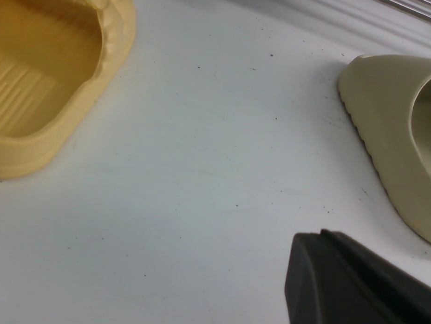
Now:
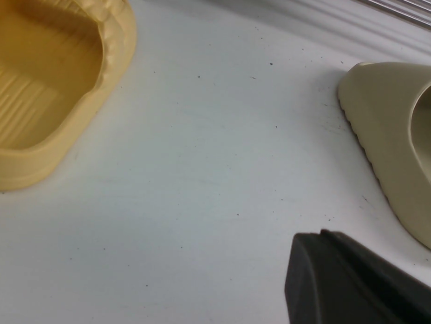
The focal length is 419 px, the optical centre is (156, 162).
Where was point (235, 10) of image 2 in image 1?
[235, 1]
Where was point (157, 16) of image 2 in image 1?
[157, 5]
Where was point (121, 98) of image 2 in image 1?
[120, 88]
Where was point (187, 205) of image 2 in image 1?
[186, 196]
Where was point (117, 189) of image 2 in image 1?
[116, 179]
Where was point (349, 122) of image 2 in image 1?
[348, 115]
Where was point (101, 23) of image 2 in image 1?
[101, 10]
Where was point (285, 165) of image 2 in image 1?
[284, 156]
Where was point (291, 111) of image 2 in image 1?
[291, 103]
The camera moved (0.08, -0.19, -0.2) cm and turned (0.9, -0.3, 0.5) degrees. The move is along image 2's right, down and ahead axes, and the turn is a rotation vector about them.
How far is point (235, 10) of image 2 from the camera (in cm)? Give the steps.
Same point in image 1: (235, 1)
Lens distortion: small
Corrected for the turn = (235, 1) rotated by (-0.9, 0.3, -0.5) degrees = (235, 8)
Shift in y = 8 - 10 = -2 px, too small to triangulate
Estimated depth ≈ 51.1 cm
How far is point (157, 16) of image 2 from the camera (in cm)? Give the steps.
Same point in image 1: (157, 5)
Lens distortion: small
Corrected for the turn = (157, 5) rotated by (-0.9, 0.3, -0.5) degrees = (158, 12)
Shift in y = 12 - 16 = -4 px, too small to triangulate
Estimated depth ≈ 43.6 cm
